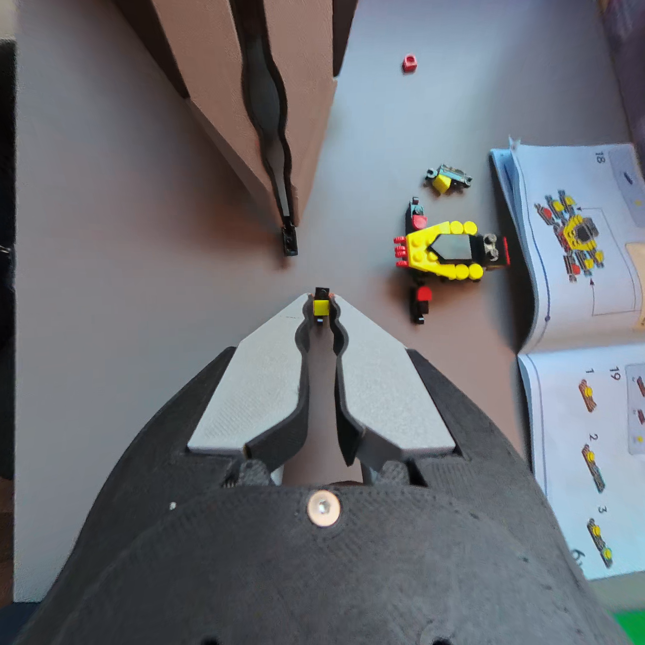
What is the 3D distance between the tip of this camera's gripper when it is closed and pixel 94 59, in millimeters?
190

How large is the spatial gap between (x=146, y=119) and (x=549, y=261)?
24.3cm

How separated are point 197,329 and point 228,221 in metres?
0.065

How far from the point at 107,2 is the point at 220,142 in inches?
5.61

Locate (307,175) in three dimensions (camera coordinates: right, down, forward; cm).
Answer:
(-0.7, -7.2, 13.2)

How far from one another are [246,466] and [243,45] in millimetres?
138

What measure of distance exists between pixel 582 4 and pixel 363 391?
30.0 cm

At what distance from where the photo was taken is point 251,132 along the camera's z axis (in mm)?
114

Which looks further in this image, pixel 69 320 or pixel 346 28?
pixel 69 320

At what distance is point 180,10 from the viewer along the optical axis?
9.1cm

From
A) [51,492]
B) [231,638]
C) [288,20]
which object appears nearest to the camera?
[231,638]

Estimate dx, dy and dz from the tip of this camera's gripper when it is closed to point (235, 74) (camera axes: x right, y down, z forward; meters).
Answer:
(-0.032, -0.080, -0.050)

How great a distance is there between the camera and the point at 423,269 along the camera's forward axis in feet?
0.463

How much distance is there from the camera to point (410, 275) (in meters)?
0.163

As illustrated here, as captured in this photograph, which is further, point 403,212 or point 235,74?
point 403,212

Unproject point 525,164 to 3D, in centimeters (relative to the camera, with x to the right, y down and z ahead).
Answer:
(12.2, -9.5, 16.3)

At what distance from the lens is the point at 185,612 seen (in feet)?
0.126

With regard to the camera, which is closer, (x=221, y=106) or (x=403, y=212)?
(x=221, y=106)

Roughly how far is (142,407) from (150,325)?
0.045 m

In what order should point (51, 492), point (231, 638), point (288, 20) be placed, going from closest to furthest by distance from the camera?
point (231, 638) < point (288, 20) < point (51, 492)

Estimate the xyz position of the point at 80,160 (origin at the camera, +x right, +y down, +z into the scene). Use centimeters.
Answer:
(-13.7, -9.2, 15.3)

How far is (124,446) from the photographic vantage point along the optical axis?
14.7 centimetres

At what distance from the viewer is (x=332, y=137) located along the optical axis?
0.165 meters

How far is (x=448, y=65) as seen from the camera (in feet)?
0.564

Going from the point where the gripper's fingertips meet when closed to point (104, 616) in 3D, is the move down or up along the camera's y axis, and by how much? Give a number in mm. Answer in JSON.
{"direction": "down", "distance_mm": 55}

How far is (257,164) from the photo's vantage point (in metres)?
0.122

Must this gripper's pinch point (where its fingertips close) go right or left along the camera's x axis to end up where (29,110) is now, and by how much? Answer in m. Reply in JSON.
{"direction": "left", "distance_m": 0.164}
